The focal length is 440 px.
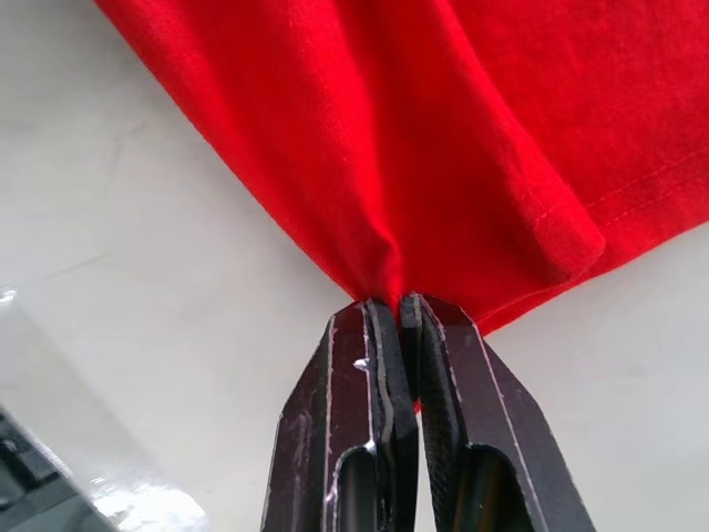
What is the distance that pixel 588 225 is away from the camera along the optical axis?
0.313 ft

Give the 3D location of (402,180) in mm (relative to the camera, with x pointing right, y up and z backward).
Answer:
(11, 18, -97)

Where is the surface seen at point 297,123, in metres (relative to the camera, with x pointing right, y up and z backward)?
(-0.012, 0.029, -0.090)

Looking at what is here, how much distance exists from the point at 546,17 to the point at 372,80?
4.0 centimetres

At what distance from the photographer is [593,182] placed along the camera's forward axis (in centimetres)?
9.8

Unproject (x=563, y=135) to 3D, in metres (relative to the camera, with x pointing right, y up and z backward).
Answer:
(0.047, 0.028, -0.096)

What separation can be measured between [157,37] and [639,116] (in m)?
0.106

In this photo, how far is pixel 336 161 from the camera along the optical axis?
0.091 metres

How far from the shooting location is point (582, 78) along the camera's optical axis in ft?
0.307

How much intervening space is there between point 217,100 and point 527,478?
90 mm

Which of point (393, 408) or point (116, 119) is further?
point (116, 119)

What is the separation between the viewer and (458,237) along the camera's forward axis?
3.80 inches

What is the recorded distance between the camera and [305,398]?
0.212 ft

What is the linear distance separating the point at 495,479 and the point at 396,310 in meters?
0.039

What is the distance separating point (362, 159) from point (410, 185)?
0.041 ft

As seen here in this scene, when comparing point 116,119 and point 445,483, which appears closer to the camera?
point 445,483

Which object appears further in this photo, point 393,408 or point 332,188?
point 332,188

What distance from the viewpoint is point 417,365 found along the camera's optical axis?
85mm

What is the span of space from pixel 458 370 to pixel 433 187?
0.044m

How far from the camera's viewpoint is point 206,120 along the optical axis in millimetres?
95

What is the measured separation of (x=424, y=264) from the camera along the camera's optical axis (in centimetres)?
9.8
